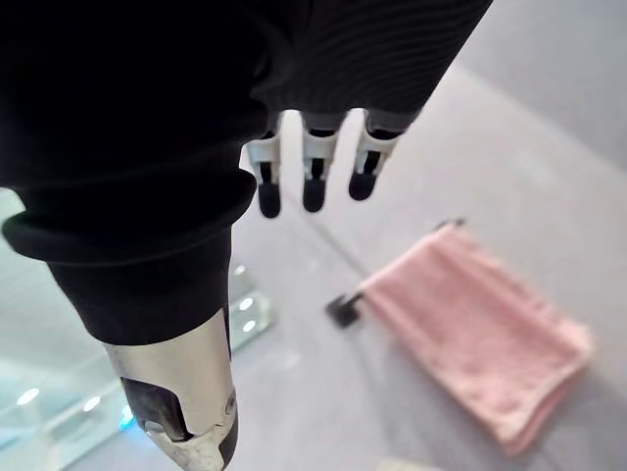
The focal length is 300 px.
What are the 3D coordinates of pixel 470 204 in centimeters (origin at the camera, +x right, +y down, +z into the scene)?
(36.6, -9.4, 65.6)

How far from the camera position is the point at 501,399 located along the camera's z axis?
49.7 centimetres

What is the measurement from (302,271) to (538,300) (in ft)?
1.50

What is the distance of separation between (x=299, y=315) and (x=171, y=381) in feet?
1.71

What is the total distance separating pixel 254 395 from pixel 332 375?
14.5 cm

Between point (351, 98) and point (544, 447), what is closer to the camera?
point (351, 98)

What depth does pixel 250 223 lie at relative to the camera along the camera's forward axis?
648 mm

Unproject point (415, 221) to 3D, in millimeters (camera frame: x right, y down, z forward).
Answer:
(241, -57, 645)

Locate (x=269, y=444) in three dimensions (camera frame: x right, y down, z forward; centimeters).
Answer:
(-5.9, 32.4, 48.7)

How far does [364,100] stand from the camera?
80 mm

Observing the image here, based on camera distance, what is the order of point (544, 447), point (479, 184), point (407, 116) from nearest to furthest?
point (407, 116)
point (544, 447)
point (479, 184)

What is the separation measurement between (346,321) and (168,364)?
1.748 ft

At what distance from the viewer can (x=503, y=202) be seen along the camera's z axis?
65.5 cm

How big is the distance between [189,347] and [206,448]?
66 mm

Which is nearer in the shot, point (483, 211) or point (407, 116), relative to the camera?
point (407, 116)

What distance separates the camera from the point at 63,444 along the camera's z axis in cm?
46.3

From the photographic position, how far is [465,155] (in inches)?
27.58

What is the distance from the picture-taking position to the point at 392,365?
0.55 m

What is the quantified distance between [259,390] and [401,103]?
21.61 inches

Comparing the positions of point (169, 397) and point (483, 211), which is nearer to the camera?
point (169, 397)

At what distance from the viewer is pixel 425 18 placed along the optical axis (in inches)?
2.77

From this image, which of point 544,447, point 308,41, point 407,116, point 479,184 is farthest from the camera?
point 479,184

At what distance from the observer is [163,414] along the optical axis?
95 millimetres
